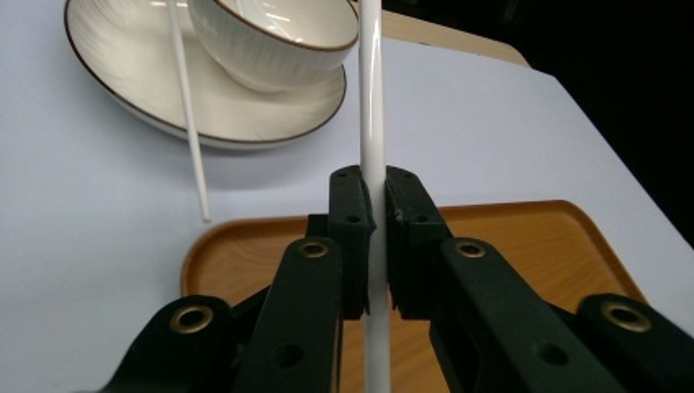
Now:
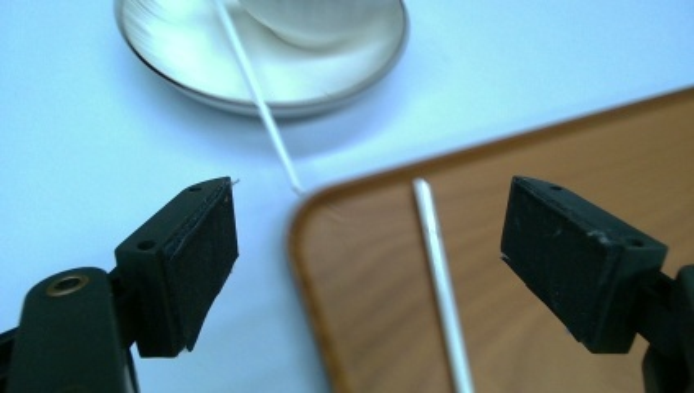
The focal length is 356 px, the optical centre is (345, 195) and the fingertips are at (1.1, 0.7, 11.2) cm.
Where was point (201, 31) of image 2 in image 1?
[150, 46]
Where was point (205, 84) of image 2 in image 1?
[143, 99]
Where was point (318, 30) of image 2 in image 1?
[263, 76]
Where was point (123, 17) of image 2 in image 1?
[69, 12]
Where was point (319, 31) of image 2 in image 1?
[264, 77]
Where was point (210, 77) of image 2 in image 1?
[149, 94]
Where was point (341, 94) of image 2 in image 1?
[270, 139]
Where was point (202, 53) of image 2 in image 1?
[146, 67]
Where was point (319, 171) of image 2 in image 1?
[235, 207]
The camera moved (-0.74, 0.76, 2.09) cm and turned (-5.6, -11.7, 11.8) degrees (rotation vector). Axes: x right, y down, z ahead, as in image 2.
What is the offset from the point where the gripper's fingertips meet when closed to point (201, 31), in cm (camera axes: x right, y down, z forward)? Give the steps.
Same point in image 1: (150, 46)
Lens distortion: small
With the camera's turn undone = (150, 46) rotated by (5.6, 11.7, -11.8) degrees = (203, 54)
Shift in y = 54 - 31 = 23 px
Pixels from centre = 54 - 195 = -141 px
Depth = (focal length * move down - pixels from centre * move ahead) / shift = (356 * 0.76 - (-141) * 2.09) / 23 = (270.56 - (-294.69)) / 23 = 565.25 / 23 = 24.6 cm
Right of the camera ~ -10.1 cm
Down from the camera ~ -11.5 cm
Offset = (right, down, depth) - fingertips = (-10.1, -11.5, 24.6) - (1.1, 0.7, 11.2) = (-11.2, -12.2, 13.4) cm
Between the fingers? no
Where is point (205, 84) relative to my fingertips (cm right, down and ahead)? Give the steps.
Same point in image 1: (143, 99)
Lens distortion: small
With the camera's turn undone = (143, 99) rotated by (5.6, 11.7, -11.8) degrees = (209, 105)
Shift in y = 105 - 84 = 21 px
Pixels from centre = 105 - 195 = -90 px
Depth = (focal length * move down - pixels from centre * move ahead) / shift = (356 * 0.76 - (-90) * 2.09) / 21 = (270.56 - (-188.1)) / 21 = 458.66 / 21 = 21.8 cm
Right of the camera = (x - centre x) * depth / focal length = (205 - 345) * 21.8 / 356 = -8.6 cm
Down from the camera = (y - centre y) * depth / focal length = (84 - 195) * 21.8 / 356 = -6.8 cm
Offset = (right, down, depth) - fingertips = (-8.6, -6.8, 21.8) - (1.1, 0.7, 11.2) = (-9.7, -7.5, 10.6) cm
Between the fingers? no
